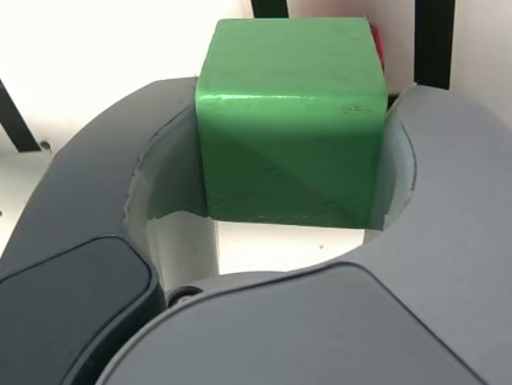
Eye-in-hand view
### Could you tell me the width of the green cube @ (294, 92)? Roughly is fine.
Something like 38 mm.

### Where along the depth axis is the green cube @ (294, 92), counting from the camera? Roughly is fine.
Maybe 98 mm.

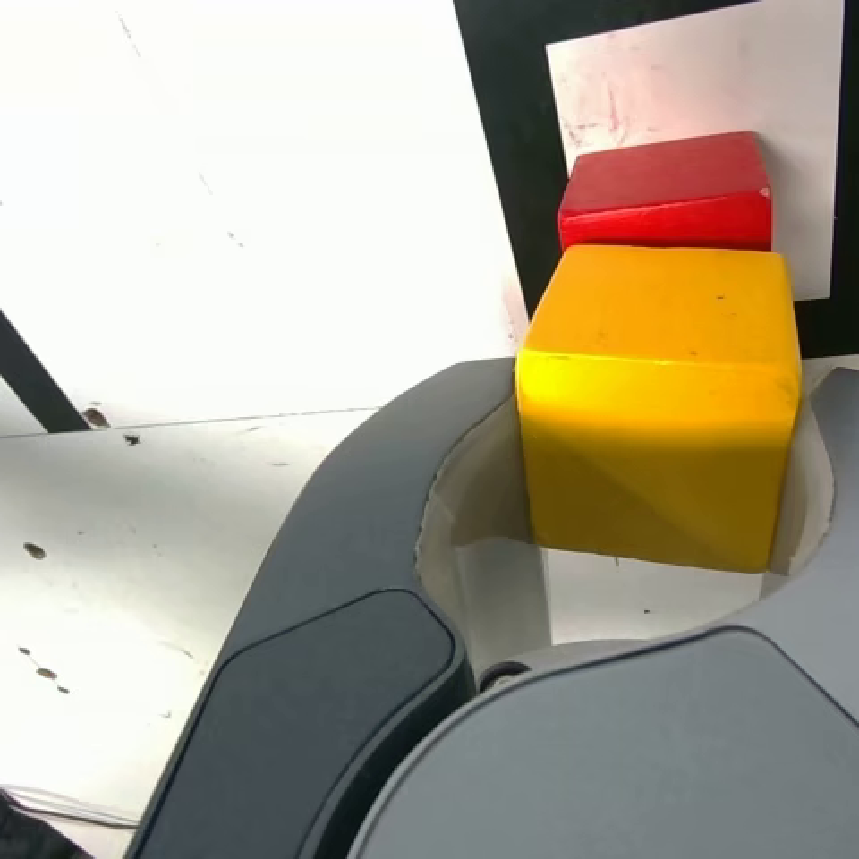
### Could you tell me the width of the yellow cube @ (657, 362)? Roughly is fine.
Something like 38 mm.

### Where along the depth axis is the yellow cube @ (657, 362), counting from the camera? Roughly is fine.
Maybe 97 mm.

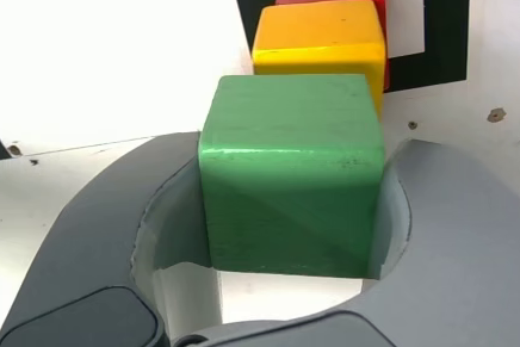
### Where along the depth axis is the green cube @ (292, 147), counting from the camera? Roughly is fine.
Maybe 98 mm.

